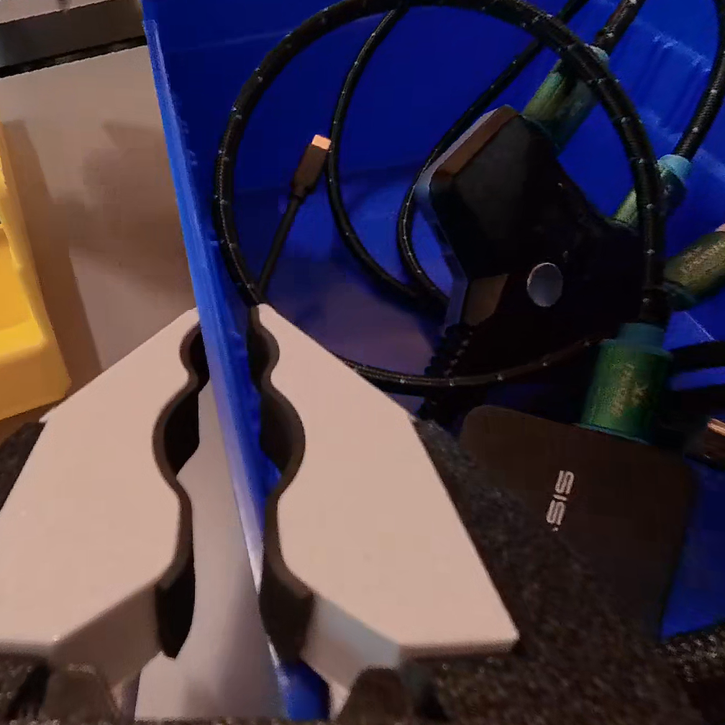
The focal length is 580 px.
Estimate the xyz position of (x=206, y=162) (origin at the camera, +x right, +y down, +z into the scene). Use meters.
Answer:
(-0.075, -0.094, 0.265)

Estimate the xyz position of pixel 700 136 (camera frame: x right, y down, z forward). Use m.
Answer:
(0.102, -0.072, 0.216)

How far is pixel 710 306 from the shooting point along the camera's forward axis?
0.26 meters

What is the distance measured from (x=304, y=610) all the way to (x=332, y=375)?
0.05 m

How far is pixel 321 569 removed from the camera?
7.2 cm

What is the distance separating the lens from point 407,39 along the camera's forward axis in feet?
0.93

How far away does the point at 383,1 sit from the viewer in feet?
0.60

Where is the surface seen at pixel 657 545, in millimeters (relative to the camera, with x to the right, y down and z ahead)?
(61, 40, 142)

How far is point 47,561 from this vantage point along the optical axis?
0.214ft

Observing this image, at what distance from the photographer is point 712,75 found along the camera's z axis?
0.705ft

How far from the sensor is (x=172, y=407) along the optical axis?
0.311 ft

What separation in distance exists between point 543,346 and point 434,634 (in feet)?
0.45

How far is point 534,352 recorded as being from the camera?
0.19 metres

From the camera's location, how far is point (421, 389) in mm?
183
